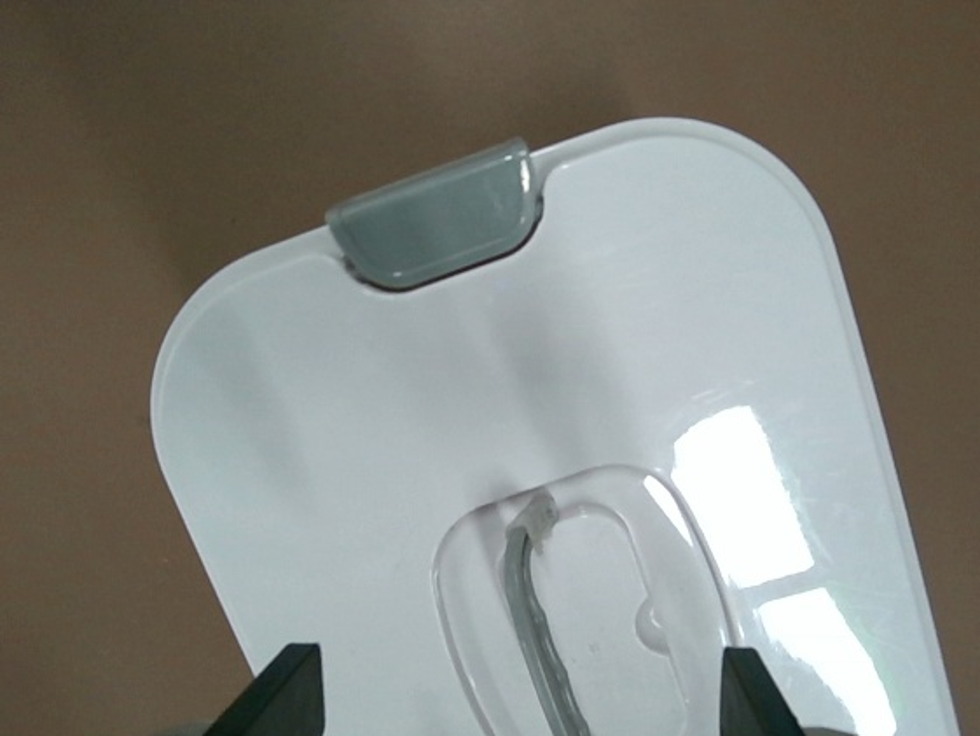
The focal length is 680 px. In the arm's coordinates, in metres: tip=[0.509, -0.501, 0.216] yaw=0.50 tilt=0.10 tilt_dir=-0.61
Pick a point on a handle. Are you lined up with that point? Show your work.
Handle: pixel (563, 687)
Spot straight below the gripper: (525, 581)
Gap right in the picture ≈ 0.012 m
Gap up in the picture ≈ -0.042 m
Picture right, in the arm's axes = (cos(yaw), sin(yaw)) = (cos(0.50), sin(0.50)) = (0.878, 0.479)
Picture up, in the arm's axes = (-sin(yaw), cos(yaw)) = (-0.479, 0.878)
Move = gap right * picture right + gap up * picture up = 0.012 * (0.878, 0.479) + (-0.042) * (-0.479, 0.878) = (0.031, -0.031) m
New position = tip + move = (0.509, -0.501) + (0.031, -0.031) = (0.540, -0.532) m
Length of the move = sqrt(0.031^2 + (-0.031)^2) = 0.044 m
Lined up (within 0.02 m)? 0.044 >= 0.02, so no
